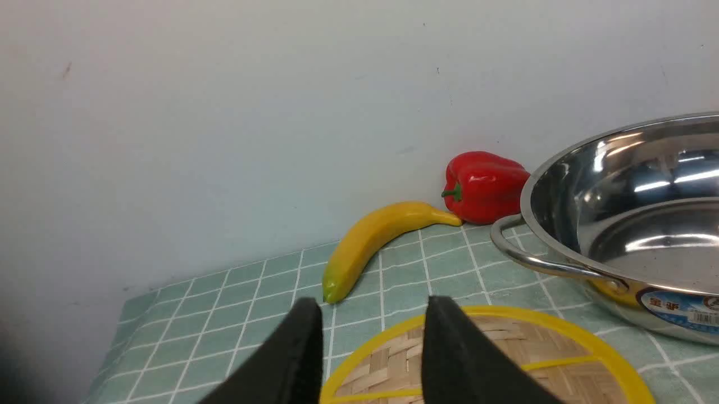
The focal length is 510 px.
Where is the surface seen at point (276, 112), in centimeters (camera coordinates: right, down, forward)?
(-8.8, -9.8, 51.8)

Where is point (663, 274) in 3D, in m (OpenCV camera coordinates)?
(0.239, 0.052, 0.405)

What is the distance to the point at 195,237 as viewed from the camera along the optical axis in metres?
0.576

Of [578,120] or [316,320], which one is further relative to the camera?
[578,120]

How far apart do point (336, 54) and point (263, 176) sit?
152mm

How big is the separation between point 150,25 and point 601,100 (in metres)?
0.454

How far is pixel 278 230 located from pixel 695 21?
0.480 meters

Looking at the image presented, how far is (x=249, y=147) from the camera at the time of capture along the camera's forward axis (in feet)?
1.747

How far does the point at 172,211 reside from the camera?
0.560 metres

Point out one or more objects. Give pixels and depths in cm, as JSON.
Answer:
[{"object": "lid", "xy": [554, 345], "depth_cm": 33.9}]

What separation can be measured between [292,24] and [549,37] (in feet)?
0.820

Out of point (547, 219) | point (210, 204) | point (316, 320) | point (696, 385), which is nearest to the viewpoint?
point (316, 320)

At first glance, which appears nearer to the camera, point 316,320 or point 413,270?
point 316,320

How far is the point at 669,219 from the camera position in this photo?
0.457m

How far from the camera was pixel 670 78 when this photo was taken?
52.3cm

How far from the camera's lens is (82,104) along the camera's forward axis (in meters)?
0.503

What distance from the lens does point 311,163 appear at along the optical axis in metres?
0.545

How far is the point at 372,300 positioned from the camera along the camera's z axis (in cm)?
47.4
